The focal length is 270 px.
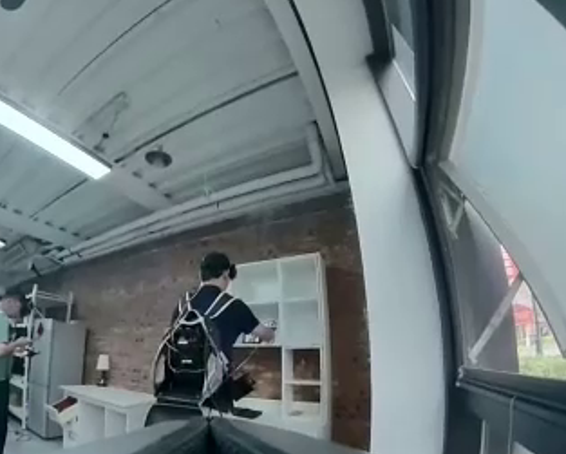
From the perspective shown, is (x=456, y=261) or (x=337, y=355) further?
(x=337, y=355)

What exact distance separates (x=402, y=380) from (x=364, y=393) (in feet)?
3.806

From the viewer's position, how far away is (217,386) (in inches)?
41.10

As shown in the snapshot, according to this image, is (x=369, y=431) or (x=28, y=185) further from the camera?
(x=28, y=185)

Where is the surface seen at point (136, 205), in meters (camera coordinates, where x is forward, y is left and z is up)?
(2.993, 1.732, 0.320)

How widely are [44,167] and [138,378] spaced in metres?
2.479

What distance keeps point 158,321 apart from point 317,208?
1957mm

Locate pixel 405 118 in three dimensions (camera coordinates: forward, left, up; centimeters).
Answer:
(120.9, -54.7, 48.2)

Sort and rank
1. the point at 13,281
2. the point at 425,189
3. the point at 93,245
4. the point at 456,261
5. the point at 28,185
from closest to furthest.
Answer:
the point at 456,261 < the point at 425,189 < the point at 28,185 < the point at 93,245 < the point at 13,281

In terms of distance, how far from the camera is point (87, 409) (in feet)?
5.972

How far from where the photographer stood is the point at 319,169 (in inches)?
85.37

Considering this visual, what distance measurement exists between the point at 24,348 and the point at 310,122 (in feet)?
10.073

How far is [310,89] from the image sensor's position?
5.819 feet

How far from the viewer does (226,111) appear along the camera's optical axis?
2049 millimetres

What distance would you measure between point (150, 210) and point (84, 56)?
182.0 cm

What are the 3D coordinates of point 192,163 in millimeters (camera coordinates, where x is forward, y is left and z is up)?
(2510, 830, 625)

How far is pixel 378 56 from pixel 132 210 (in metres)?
2.973

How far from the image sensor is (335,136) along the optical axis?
216.3 cm

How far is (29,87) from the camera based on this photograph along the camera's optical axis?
1.370 meters

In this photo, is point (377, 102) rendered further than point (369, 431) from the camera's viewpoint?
No

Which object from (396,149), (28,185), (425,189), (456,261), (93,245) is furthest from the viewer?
(93,245)

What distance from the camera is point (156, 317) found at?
254.4cm

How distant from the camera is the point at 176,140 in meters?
2.207
